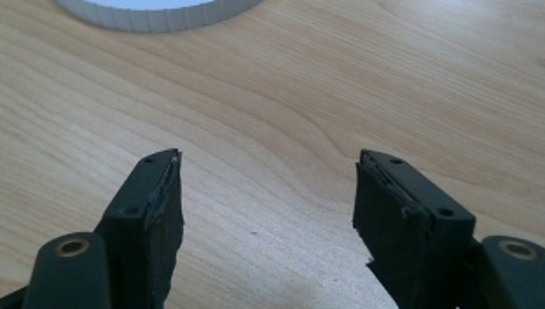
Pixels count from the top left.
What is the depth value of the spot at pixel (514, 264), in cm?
roughly 6.5 centimeters
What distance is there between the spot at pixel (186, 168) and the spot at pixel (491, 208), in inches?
roughly 5.3 inches
